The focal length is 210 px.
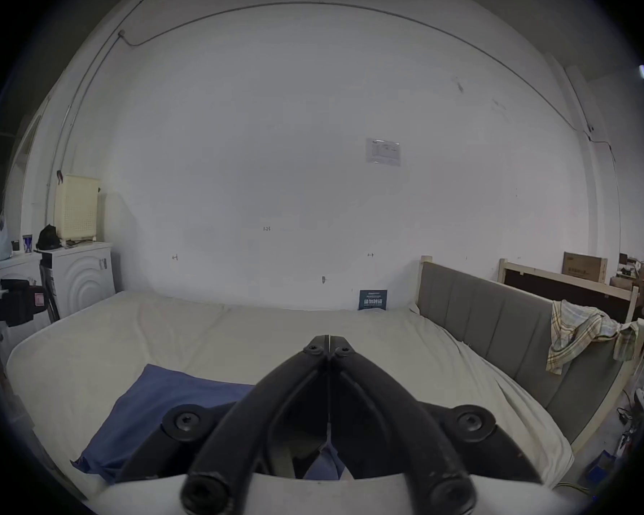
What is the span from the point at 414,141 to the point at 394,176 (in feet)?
1.01

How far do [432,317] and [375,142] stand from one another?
1.06m

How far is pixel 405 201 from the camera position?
1161mm

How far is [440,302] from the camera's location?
887mm

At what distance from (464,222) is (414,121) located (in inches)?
30.65

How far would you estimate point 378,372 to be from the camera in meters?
0.07

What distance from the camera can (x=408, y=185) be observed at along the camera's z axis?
3.768ft

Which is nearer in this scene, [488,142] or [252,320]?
[252,320]

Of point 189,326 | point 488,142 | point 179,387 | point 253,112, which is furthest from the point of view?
point 488,142

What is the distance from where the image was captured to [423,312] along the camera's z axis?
103.5cm

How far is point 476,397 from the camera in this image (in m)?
0.39

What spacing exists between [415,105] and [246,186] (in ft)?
4.16

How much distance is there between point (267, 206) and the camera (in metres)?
1.13

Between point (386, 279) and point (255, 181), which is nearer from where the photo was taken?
point (255, 181)

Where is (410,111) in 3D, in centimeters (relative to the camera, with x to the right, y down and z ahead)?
(60.0, -99.7, 107.7)

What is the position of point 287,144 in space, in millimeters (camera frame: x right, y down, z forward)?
(-207, -665, 1082)

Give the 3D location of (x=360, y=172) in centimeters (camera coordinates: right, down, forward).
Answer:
(22.3, -50.0, 112.6)

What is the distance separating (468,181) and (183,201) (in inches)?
77.10

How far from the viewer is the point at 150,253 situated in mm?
1117

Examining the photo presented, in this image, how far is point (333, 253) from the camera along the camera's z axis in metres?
1.18

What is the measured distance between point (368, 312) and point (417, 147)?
109.5cm

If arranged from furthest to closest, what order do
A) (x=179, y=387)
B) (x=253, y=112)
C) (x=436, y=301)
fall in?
(x=253, y=112), (x=436, y=301), (x=179, y=387)

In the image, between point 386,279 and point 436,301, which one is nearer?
point 436,301
